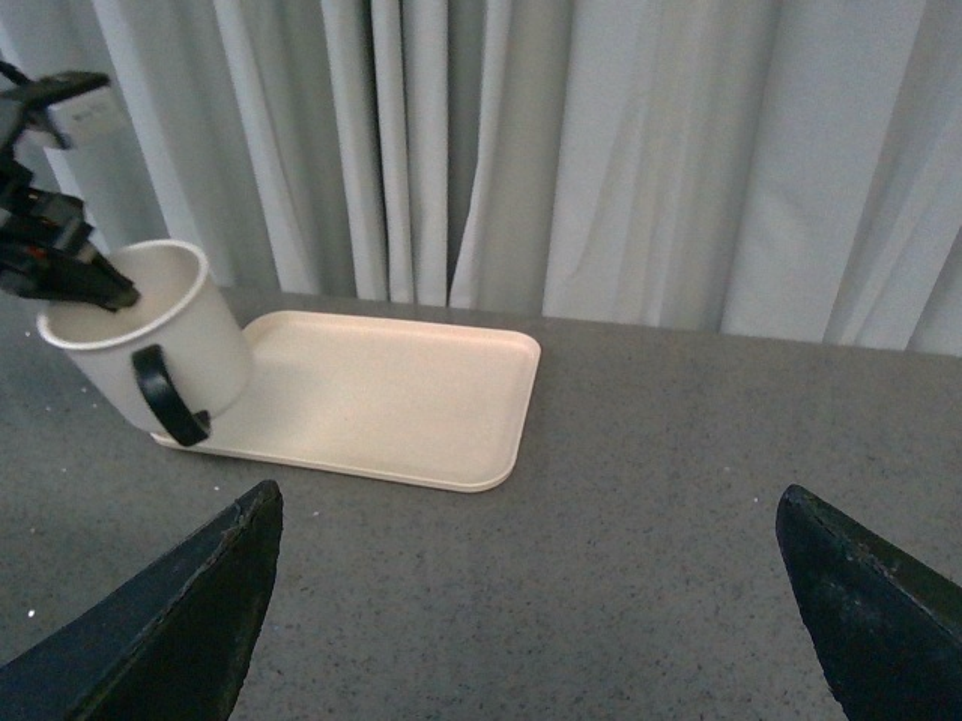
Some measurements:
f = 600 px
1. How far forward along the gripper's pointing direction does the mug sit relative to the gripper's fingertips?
26.6 centimetres.
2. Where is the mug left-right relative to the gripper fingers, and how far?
Left 21.5 centimetres.
